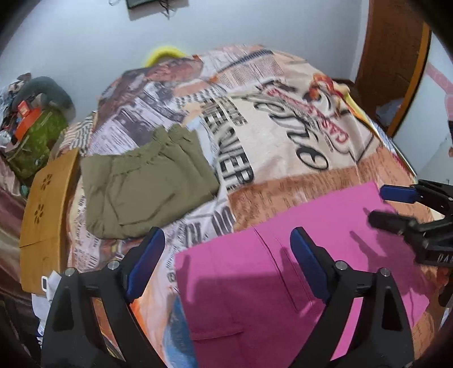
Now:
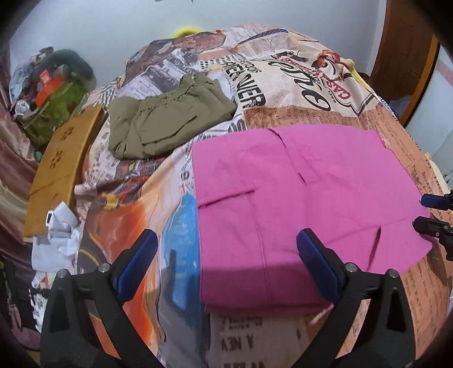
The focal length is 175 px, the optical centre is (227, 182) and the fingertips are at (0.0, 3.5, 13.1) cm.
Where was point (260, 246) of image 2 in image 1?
out of view
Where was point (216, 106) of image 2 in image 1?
[195, 182]
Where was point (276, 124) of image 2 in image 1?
[267, 205]
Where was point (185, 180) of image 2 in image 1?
[172, 282]
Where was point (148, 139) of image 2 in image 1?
[125, 220]
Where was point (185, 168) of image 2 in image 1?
[171, 265]
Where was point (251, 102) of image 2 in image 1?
[236, 180]
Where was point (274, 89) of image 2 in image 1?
[264, 157]
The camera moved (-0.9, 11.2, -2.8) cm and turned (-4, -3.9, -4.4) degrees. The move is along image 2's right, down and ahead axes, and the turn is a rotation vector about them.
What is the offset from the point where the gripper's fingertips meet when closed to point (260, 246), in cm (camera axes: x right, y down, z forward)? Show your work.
Match in image 1: out of view, so can't triangulate
Depth by eye ~ 10.7 cm
Right of the camera ~ 2.1 cm
Down from the camera ~ 4.1 cm
Offset = (right, down, depth) - fingertips = (2.1, 4.1, 10.7) - (0.0, 3.5, 13.1) = (2.1, 0.6, -2.4) cm
Is that point where the fingertips would close? maybe
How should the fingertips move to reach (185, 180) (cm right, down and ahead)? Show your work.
Match in image 1: (172, 282)
Lens distortion: too large to triangulate
Depth by eye ~ 23.1 cm
Right of the camera ~ -5.7 cm
Down from the camera ~ -0.3 cm
Offset = (right, down, depth) - fingertips = (-5.7, -0.3, 23.1) - (0.0, 3.5, 13.1) = (-5.7, -3.8, 10.0) cm
Is that point where the fingertips would close? no
